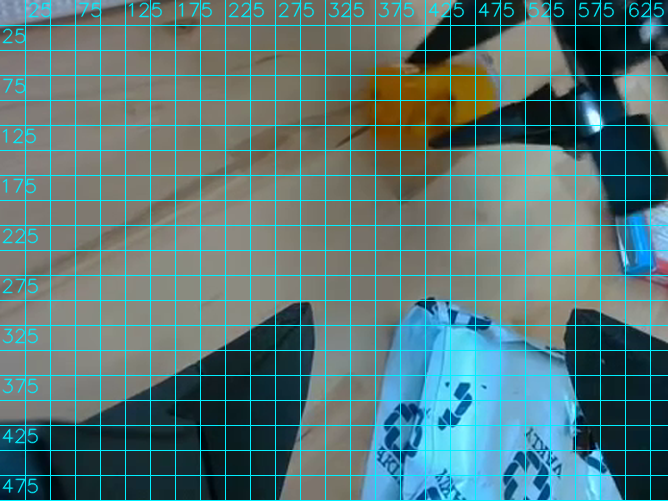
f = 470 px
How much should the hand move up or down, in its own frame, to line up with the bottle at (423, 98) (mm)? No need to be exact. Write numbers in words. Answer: Up: forty-two millimetres
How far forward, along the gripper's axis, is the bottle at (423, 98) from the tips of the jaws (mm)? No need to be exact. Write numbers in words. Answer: One hundred fifty-eight millimetres
